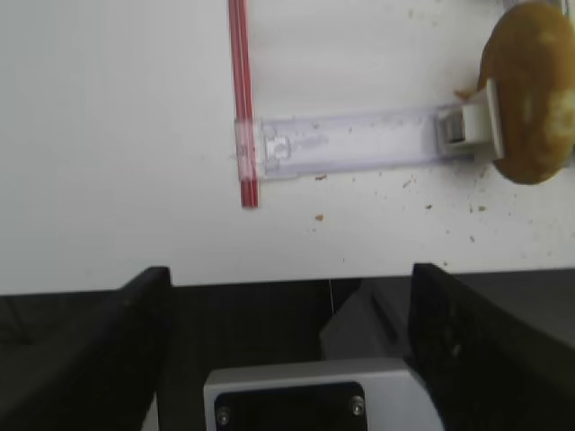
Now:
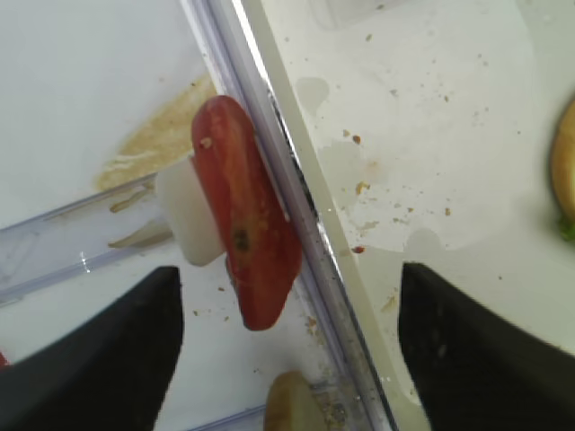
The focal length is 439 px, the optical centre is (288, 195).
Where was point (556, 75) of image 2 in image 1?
out of view
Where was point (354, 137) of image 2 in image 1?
out of view
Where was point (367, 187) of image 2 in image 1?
out of view
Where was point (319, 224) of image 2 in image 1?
out of view
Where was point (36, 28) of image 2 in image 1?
out of view
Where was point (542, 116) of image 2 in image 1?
out of view
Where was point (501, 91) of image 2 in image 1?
out of view
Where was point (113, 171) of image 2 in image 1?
out of view
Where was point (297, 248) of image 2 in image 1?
out of view
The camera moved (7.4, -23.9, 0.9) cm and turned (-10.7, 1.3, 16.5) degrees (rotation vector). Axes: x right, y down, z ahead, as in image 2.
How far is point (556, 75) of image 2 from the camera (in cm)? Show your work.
In image 1: out of view, so can't triangulate
Depth ≈ 20.0 cm
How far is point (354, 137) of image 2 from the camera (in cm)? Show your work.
In image 1: out of view, so can't triangulate
Depth ≈ 20.7 cm
